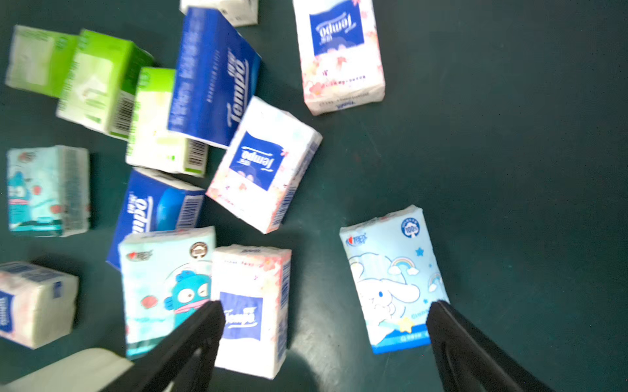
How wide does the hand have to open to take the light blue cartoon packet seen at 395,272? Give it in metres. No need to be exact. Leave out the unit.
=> 0.05
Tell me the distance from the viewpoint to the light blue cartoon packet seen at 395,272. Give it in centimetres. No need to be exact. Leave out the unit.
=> 13
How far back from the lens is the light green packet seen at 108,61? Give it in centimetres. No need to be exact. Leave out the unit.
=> 18
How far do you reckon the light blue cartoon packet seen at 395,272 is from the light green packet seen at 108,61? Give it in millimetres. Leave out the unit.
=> 270
